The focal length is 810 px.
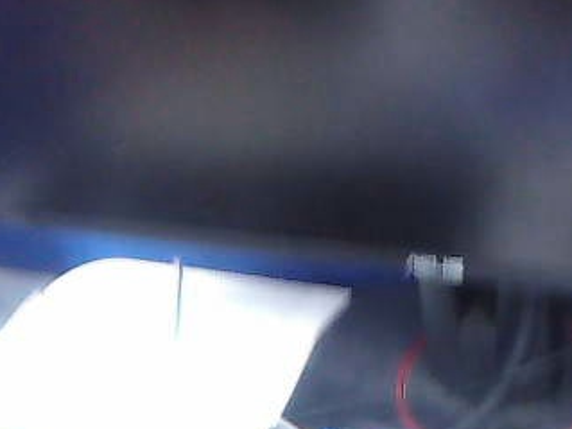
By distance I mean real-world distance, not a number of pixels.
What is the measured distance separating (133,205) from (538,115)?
0.237 meters

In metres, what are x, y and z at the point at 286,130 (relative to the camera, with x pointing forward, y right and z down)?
(0.364, 0.000, -0.037)

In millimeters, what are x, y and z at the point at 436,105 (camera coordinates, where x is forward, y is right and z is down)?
(317, 58, -42)

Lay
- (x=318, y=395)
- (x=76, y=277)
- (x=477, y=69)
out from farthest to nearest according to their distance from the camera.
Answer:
(x=76, y=277) → (x=318, y=395) → (x=477, y=69)

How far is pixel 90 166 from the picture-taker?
0.450 meters

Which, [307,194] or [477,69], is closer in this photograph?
[477,69]

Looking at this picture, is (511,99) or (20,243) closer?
(511,99)

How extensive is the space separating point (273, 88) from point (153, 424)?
0.281 m

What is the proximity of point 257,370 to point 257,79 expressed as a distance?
263 mm

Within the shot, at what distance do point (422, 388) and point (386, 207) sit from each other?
169 millimetres

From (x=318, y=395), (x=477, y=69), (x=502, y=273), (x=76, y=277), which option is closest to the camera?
(x=477, y=69)

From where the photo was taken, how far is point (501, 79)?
29.7 cm

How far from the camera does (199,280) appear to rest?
0.670 metres

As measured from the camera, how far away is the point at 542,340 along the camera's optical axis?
16.45 inches

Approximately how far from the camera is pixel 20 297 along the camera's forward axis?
786 mm

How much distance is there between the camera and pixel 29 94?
435 mm

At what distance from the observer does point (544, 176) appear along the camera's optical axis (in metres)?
0.313

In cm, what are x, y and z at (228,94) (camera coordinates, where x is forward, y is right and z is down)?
(36.7, -2.5, -5.2)

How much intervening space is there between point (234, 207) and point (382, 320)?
0.592ft

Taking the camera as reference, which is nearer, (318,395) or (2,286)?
(318,395)

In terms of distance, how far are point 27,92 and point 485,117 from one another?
0.243 metres

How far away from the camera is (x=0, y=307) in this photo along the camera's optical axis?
2.556 ft

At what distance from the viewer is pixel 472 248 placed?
13.97 inches
